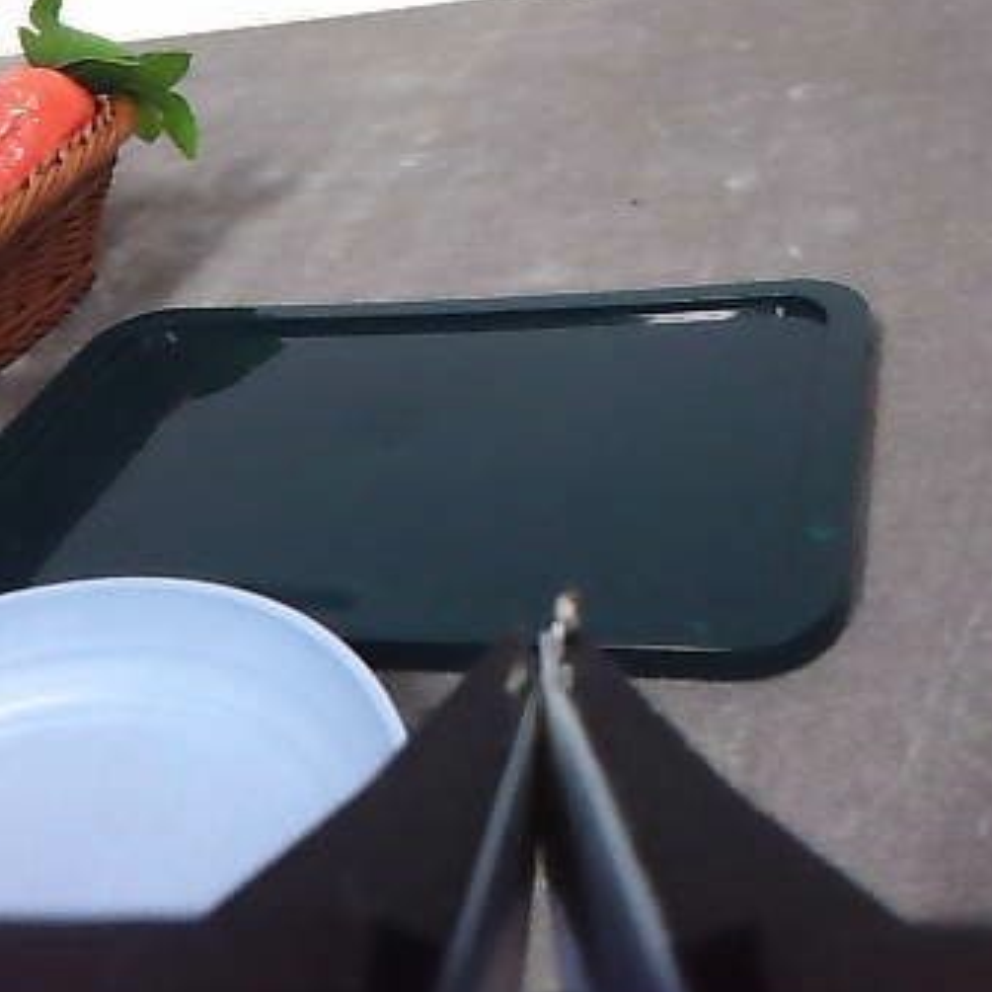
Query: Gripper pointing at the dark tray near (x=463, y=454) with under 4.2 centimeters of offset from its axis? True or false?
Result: False
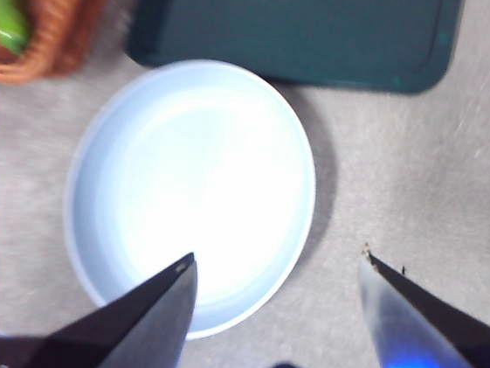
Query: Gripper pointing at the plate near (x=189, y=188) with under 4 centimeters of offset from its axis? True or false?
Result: False
